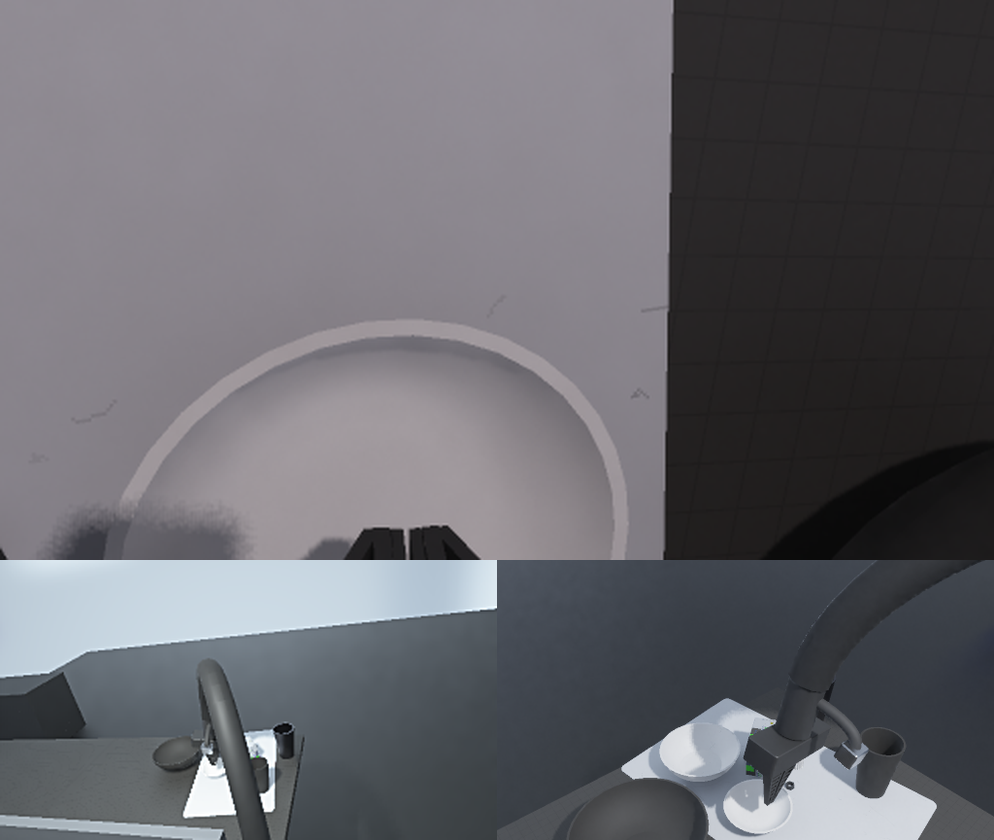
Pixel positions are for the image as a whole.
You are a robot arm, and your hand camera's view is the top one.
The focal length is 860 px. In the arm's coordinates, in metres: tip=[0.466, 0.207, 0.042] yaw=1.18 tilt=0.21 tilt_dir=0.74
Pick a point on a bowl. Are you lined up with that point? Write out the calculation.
Bowl: at (341, 469)
Spot straight below the gripper: (359, 431)
Gap right in the picture ≈ -0.004 m
Gap up in the picture ≈ -0.008 m
Picture right, in the arm's axes = (cos(yaw), sin(yaw)) = (cos(1.18), sin(1.18)) = (0.381, 0.925)
Picture up, in the arm's axes = (-sin(yaw), cos(yaw)) = (-0.925, 0.381)
Move = gap right · picture right + gap up · picture up = -0.004 · (0.381, 0.925) + (-0.008) · (-0.925, 0.381) = (0.006, -0.007) m
Goal = tip + move = (0.466, 0.207) + (0.006, -0.007) = (0.472, 0.200) m
Length of the move = √(0.006² + (-0.007)²) = 0.009 m
Lined up (within 0.02 m)? 0.009 < 0.02, so yes
